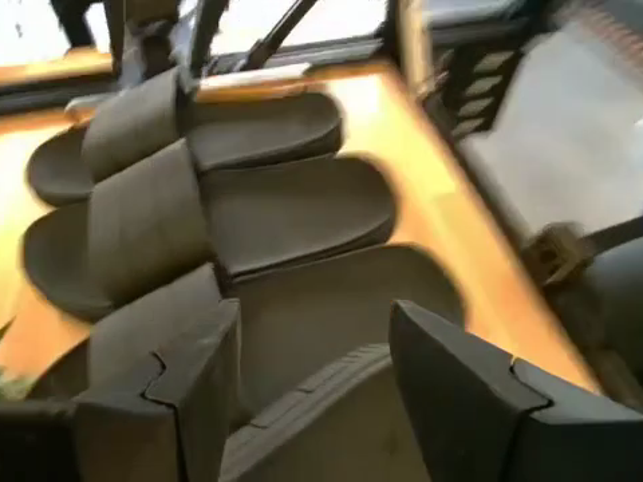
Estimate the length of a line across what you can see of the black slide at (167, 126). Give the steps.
Physical span ≈ 22.5 cm
Edges: (33, 153), (328, 96)
Span in the image = √((328 − 33)² + (153 − 96)²) = 300 px
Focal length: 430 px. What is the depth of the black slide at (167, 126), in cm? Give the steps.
Depth = focal length × physical span / span in the image = 430 × 22.5 / 300 = 32.2 cm
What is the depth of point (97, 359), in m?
0.19
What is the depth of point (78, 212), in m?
0.28
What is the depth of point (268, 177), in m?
0.30
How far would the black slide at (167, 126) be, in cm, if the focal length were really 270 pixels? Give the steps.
Depth = focal length × physical span / span in the image = 270 × 22.5 / 300 = 20.2 cm
